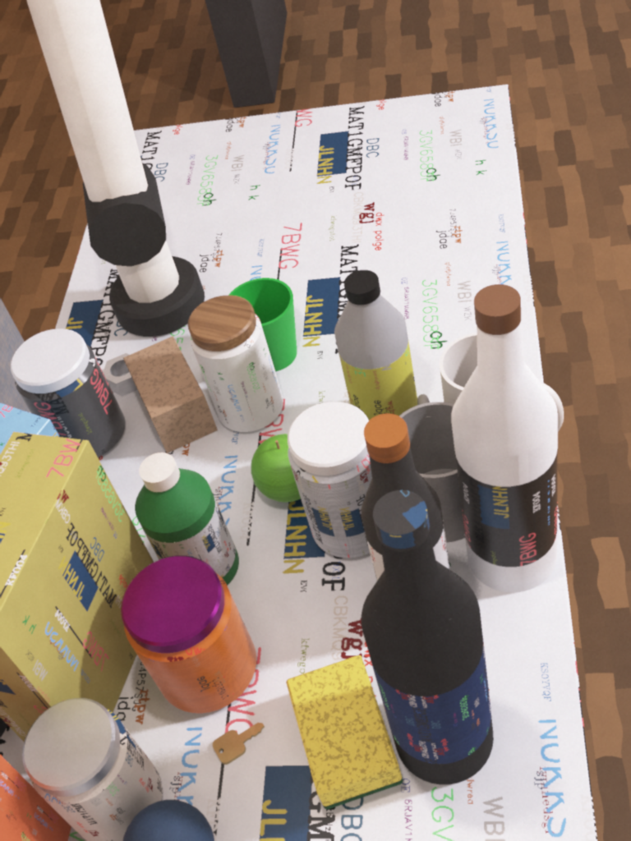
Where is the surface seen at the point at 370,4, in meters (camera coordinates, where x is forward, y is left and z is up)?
(2.793, -0.147, 1.123)

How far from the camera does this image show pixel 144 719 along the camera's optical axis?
851 millimetres

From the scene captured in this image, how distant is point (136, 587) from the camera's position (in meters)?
0.80

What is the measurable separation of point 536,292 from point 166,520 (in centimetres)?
130.3

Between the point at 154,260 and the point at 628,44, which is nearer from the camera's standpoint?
the point at 154,260

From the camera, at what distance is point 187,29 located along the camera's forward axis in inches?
113.45

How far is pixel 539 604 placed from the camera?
85.6 cm

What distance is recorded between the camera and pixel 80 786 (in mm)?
706

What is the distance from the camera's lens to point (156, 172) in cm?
135.6

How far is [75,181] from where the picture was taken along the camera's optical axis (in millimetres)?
2492

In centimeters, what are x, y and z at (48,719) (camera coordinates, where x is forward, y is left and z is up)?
(73.8, 19.0, -21.4)

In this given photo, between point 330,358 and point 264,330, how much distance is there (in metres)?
0.09

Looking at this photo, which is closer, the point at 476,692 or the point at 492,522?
the point at 476,692

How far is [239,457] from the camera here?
101.5 centimetres

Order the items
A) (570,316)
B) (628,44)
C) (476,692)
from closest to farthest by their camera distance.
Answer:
(476,692) < (570,316) < (628,44)

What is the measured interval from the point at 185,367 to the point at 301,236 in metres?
0.28

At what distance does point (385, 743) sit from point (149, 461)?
0.938ft
